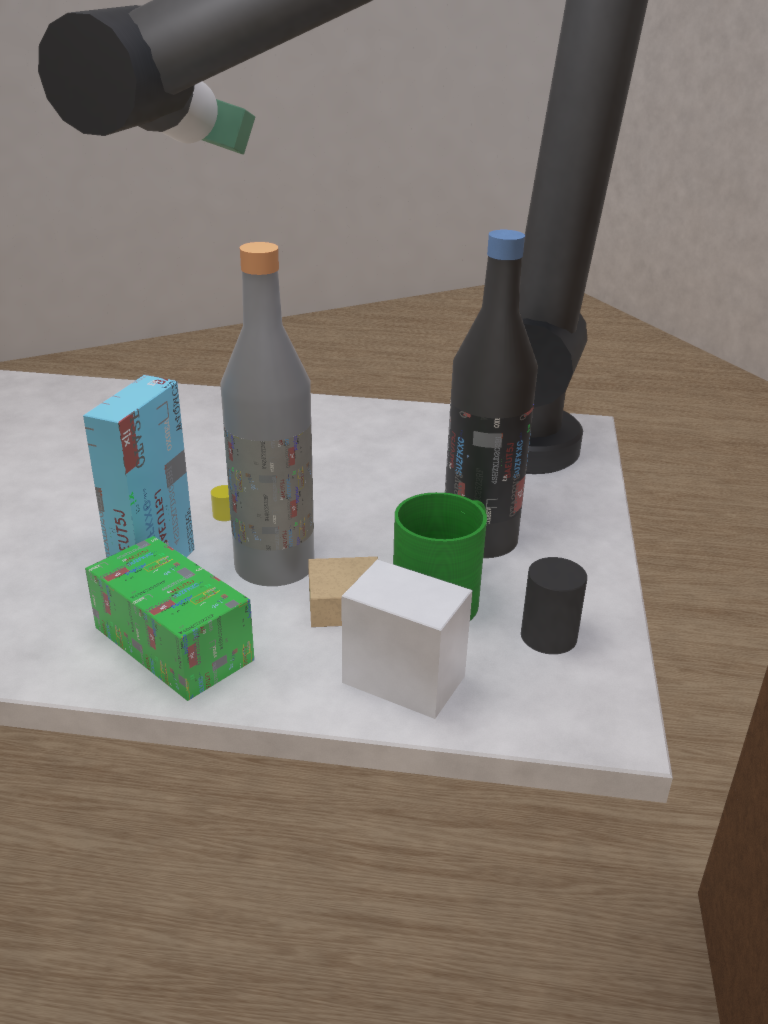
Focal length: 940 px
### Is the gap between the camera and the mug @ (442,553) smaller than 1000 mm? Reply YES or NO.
YES

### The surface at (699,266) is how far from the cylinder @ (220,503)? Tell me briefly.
3227 mm

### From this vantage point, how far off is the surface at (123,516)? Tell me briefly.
Estimated at 801 mm.

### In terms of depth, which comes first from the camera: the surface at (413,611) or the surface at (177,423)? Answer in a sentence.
I'd say the surface at (413,611).

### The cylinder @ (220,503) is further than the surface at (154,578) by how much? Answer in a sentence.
The cylinder @ (220,503) sits 183 mm further back.

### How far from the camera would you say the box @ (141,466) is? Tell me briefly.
Somewhere near 795 mm.

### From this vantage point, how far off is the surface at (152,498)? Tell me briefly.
822 mm or so.

